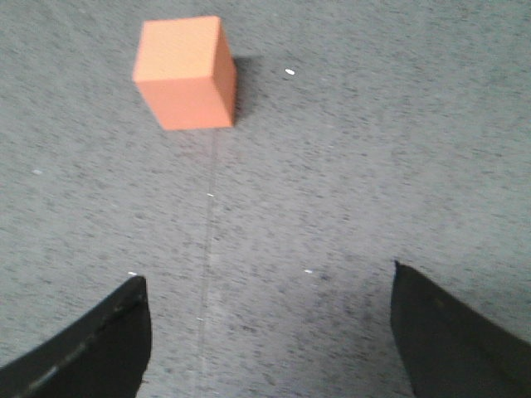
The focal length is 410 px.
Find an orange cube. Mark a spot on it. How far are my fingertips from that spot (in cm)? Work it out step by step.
Where the fingertips would meet: at (273, 301), depth ~ 11.7 cm
Orange cube: at (185, 70), depth ~ 29.8 cm
Forward = object depth - fingertip depth = 29.8 - 11.7 = 18.1 cm
Right of the fingertips ~ -5.9 cm
Down from the fingertips ~ -11.9 cm
Distance = sqrt(forward**2 + right**2 + down**2) = sqrt(18.1**2 + (-5.9)**2 + (-11.9)**2) = 22.5 cm
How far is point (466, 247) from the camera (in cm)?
27.7
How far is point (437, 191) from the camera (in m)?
0.298
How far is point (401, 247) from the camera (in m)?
0.282
